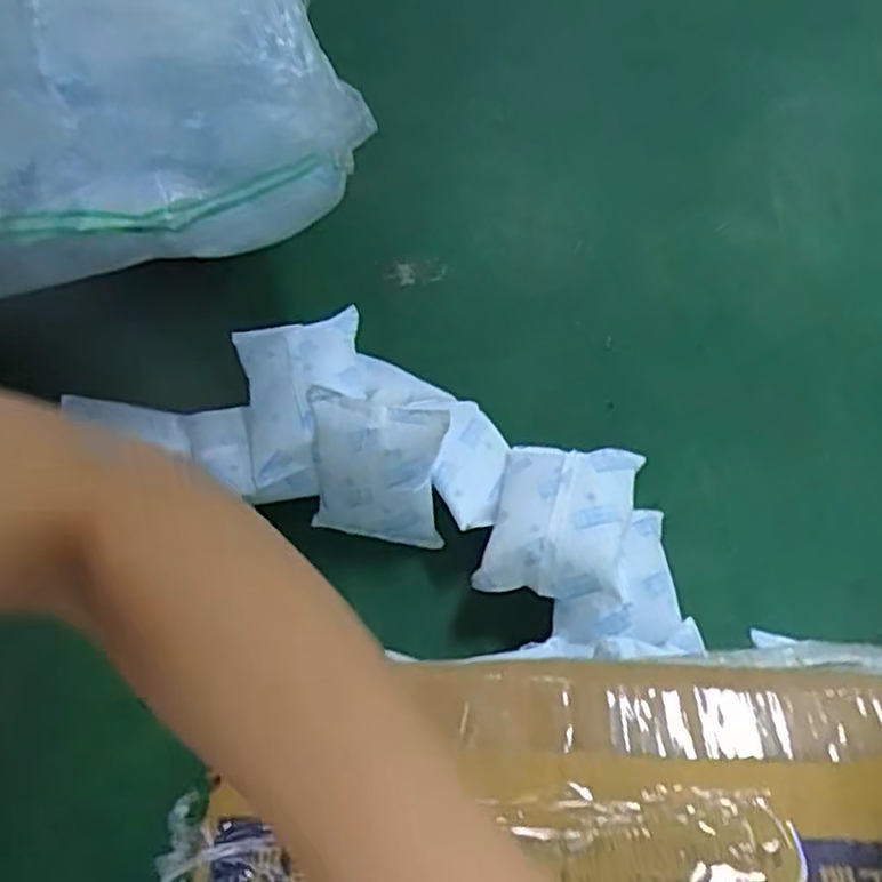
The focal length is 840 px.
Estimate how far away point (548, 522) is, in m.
0.665
